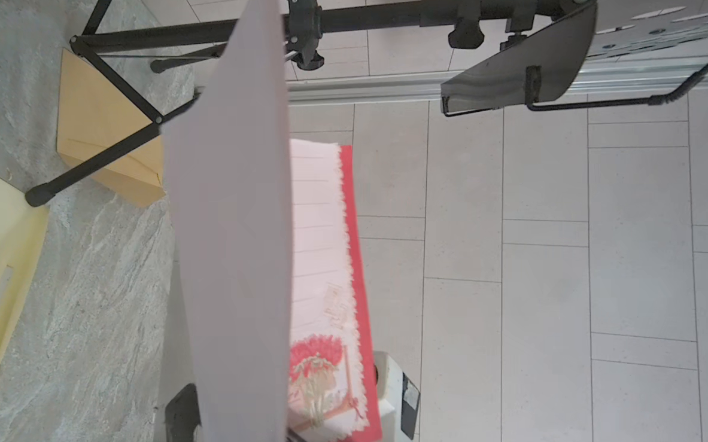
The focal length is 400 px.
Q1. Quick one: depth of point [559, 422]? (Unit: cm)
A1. 64.5 centimeters

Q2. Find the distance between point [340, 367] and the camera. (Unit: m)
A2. 0.165 meters

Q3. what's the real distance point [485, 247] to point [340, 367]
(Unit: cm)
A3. 56.8 centimeters

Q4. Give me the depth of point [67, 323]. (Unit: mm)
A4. 410 millimeters

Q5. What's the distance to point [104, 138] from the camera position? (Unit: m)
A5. 0.459 meters

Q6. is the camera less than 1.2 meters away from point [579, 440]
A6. yes

